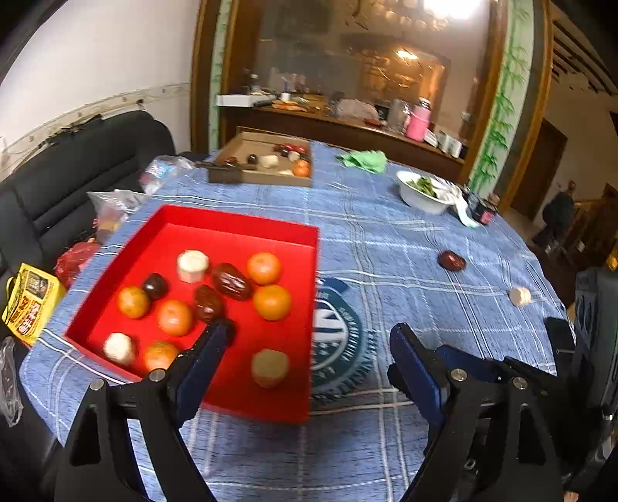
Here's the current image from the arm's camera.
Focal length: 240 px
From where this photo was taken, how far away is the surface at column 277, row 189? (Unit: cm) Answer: approximately 42.1 cm
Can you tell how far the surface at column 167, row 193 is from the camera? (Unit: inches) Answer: approximately 14.4 in
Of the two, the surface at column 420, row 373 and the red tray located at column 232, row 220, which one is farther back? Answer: the red tray located at column 232, row 220
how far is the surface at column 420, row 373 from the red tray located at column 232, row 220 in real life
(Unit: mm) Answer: approximately 289 mm
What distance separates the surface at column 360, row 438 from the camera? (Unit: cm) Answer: approximately 15.0 cm
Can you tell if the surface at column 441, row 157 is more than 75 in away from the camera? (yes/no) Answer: no
